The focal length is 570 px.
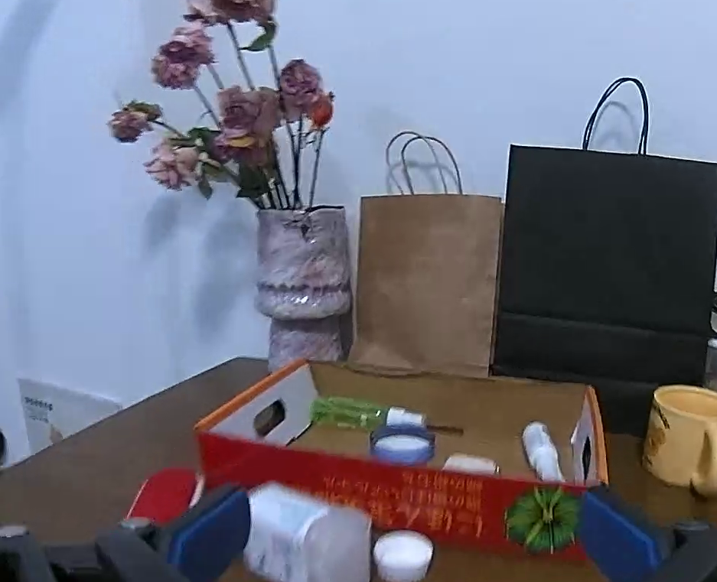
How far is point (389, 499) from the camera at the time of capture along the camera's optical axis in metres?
0.403

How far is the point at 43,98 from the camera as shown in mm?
1118

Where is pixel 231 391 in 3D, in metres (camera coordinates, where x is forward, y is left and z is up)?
(0.760, 0.176, -0.134)

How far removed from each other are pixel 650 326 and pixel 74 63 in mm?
1195

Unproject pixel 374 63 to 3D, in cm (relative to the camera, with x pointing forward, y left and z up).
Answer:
(79.3, -1.7, 33.6)

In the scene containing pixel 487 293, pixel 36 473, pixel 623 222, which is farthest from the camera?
pixel 487 293

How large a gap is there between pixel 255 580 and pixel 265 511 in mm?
65

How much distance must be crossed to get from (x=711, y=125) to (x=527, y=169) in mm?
270

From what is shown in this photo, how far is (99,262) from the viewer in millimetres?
1090

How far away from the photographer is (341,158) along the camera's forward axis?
2.744 feet

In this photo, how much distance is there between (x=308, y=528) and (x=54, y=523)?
0.260 meters

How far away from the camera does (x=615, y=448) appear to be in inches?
22.16

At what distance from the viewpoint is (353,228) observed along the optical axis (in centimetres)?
84.1

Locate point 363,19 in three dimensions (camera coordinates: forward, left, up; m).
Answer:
(0.790, 0.001, 0.411)

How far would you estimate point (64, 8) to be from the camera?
1062 mm

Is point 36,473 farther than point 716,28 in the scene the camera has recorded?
No

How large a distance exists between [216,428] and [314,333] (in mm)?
317

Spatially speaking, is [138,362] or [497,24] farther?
[138,362]

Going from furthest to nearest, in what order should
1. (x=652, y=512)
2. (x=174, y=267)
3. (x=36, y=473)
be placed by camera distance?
(x=174, y=267)
(x=36, y=473)
(x=652, y=512)

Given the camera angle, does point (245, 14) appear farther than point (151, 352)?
No

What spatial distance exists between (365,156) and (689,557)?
2.589 feet

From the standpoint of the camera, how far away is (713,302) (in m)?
0.563

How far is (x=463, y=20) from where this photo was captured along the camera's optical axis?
731 millimetres
